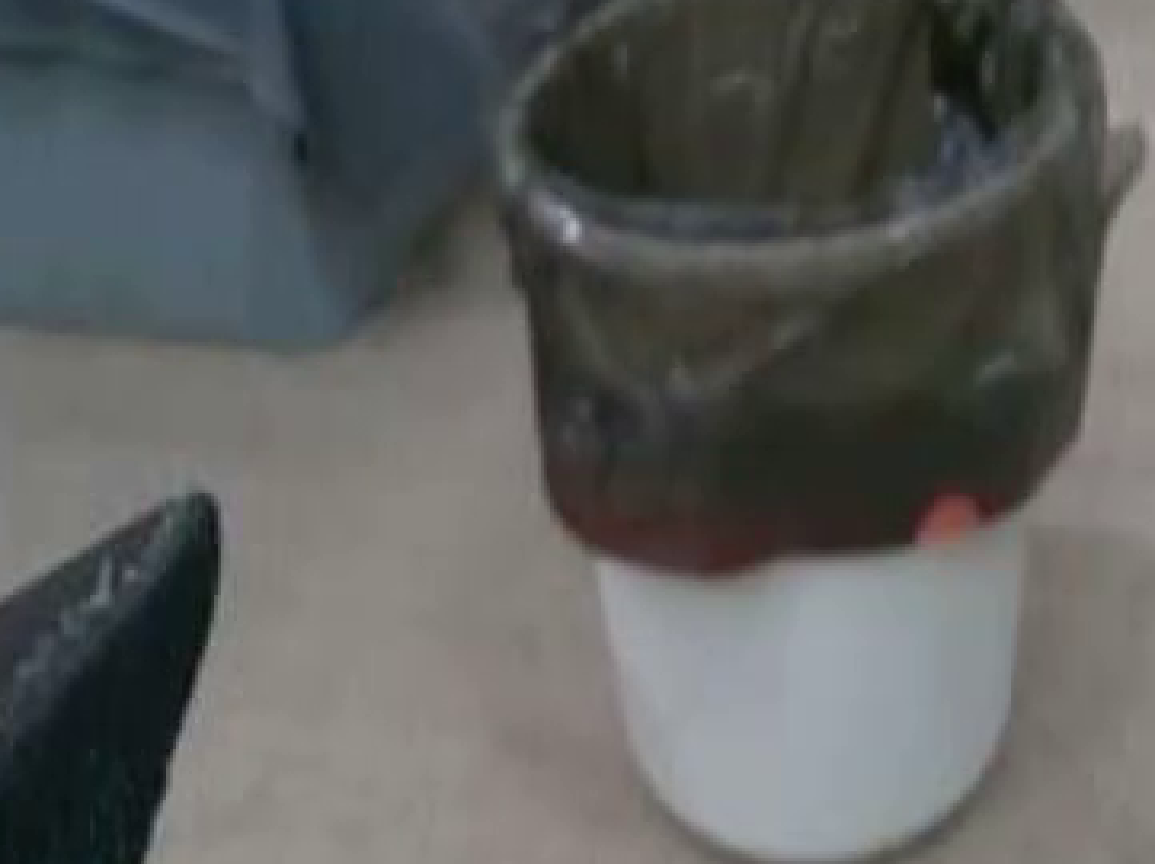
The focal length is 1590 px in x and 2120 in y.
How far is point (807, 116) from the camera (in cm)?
76.9
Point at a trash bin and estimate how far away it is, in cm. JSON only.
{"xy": [772, 116], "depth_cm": 77.1}
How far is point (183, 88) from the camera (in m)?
1.012
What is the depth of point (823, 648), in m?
0.662
